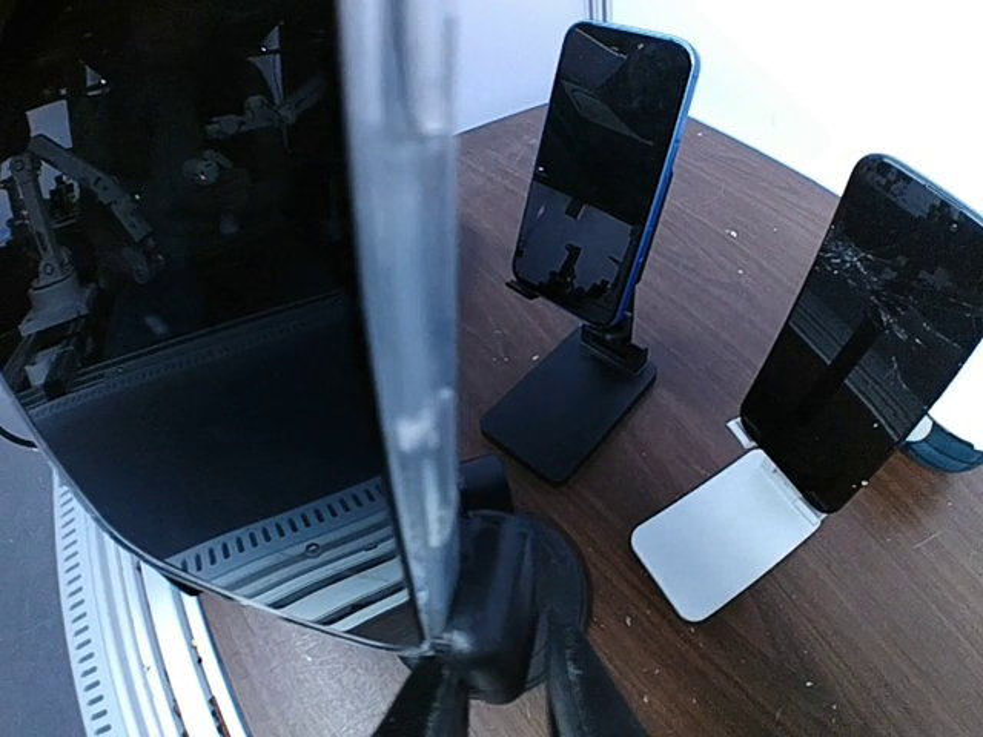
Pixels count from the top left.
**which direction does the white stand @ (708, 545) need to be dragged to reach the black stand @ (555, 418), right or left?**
left

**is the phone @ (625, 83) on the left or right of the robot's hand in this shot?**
right

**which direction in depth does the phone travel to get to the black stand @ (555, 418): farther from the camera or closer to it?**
farther

